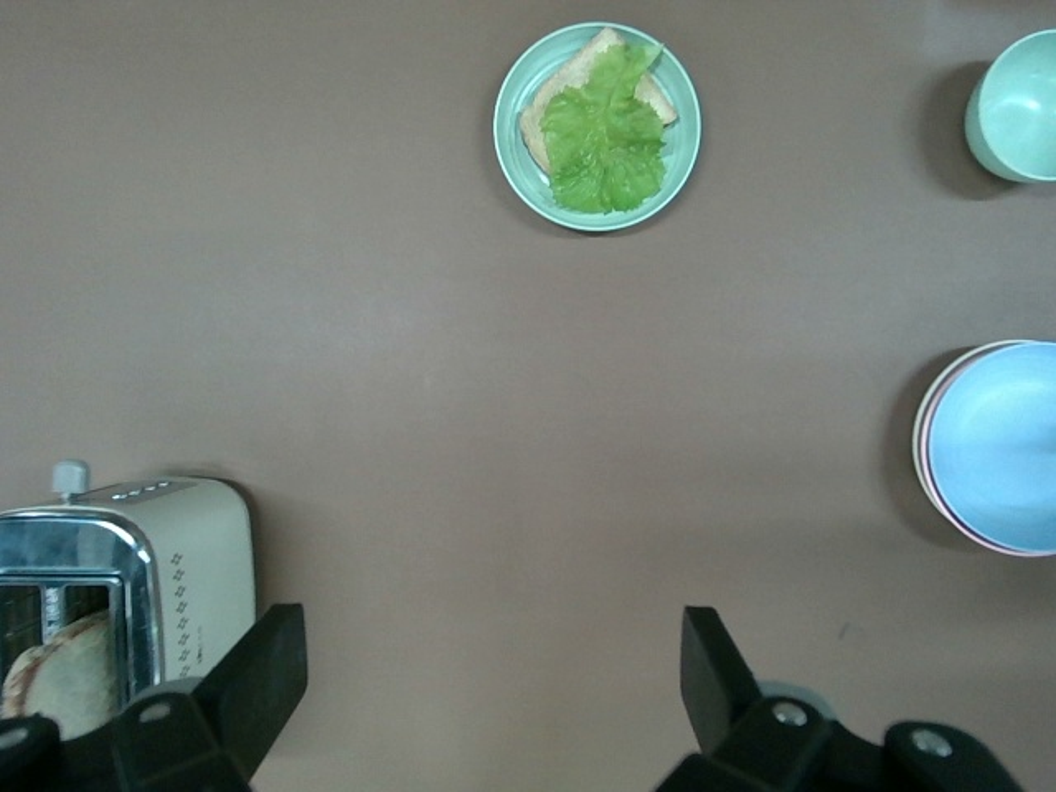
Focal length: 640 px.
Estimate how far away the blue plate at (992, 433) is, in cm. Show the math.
Actual size ~ 18.4 cm
Edges: (991, 352), (991, 545)
Apparent size = 545 - 352 = 193 px
Distance from the camera = focal length * actual size / apparent size = 640 * 18.4 / 193 = 61.0 cm
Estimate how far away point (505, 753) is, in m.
0.660
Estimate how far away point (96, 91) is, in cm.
63.5
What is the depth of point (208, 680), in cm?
11.8
